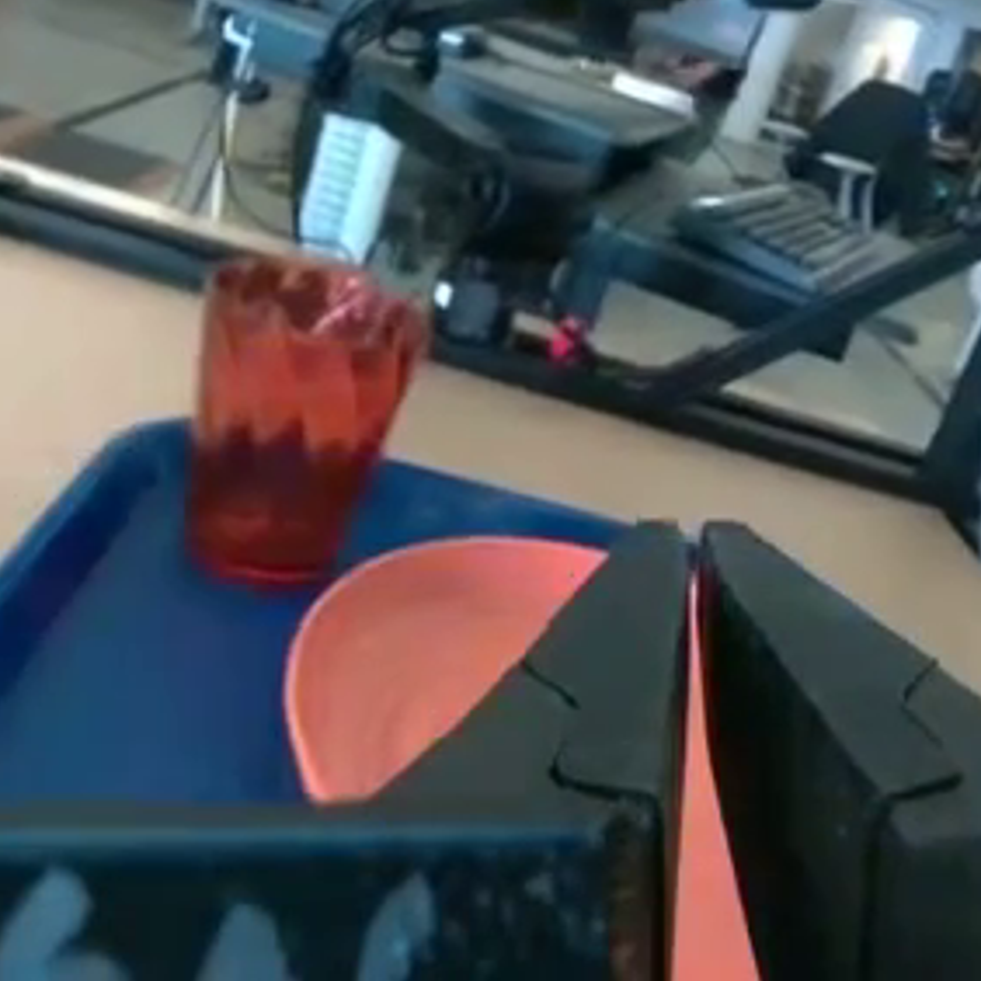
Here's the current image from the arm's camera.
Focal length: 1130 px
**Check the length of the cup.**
5.9 inches

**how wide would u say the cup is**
3.3 inches

